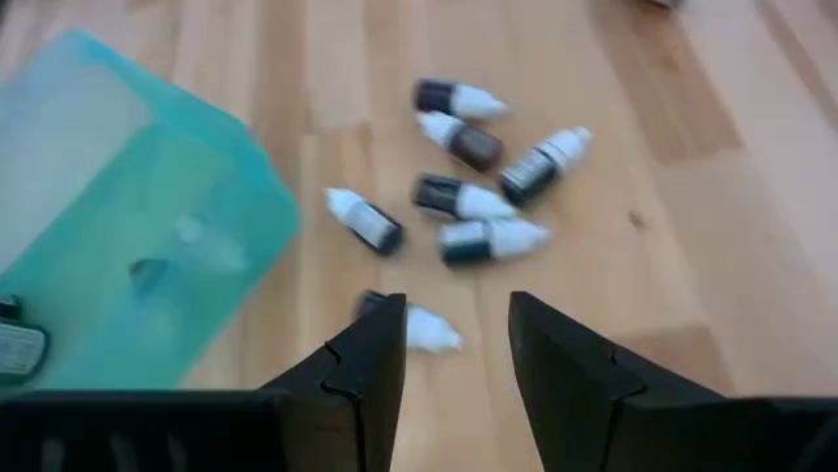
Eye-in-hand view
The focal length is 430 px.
For 'the gripper does not have the small bottle near [547, 161] on its ___ side' to be accurate in the camera view, which word goes in the blank, left or right?
Answer:
left
If this photo were printed as a transparency, would the small bottle near [547, 161] appear on the left or right when viewed face-down?
Answer:
left
